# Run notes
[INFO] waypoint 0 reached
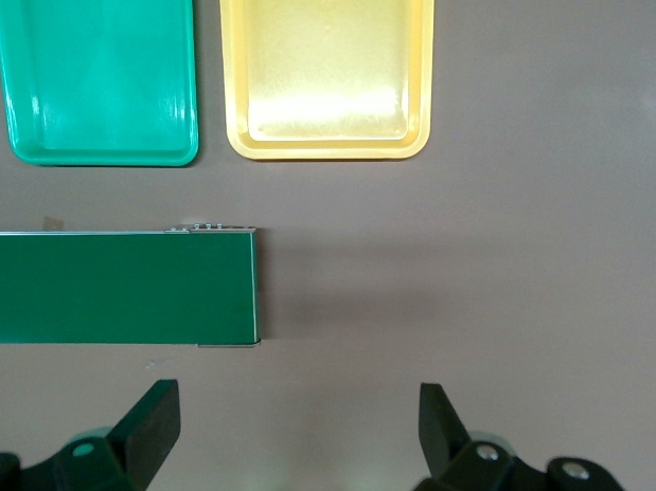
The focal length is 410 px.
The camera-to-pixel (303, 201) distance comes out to 58 cm.
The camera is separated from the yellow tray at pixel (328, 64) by 54 cm.
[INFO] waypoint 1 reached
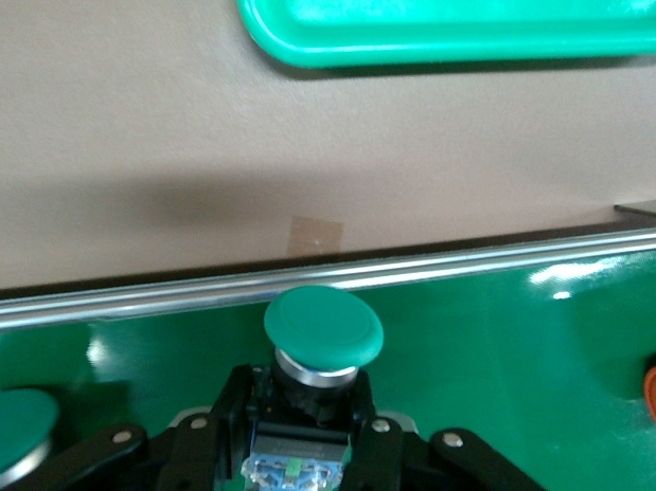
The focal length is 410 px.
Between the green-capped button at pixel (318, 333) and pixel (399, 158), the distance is 13 cm.
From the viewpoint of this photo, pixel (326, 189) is 22 cm away.
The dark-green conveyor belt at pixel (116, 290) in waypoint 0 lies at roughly 53 cm from the camera.
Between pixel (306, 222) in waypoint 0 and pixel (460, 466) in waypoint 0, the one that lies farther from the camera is pixel (306, 222) in waypoint 0.
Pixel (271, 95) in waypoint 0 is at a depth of 55 cm.
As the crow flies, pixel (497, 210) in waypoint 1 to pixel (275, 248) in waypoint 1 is 13 cm.
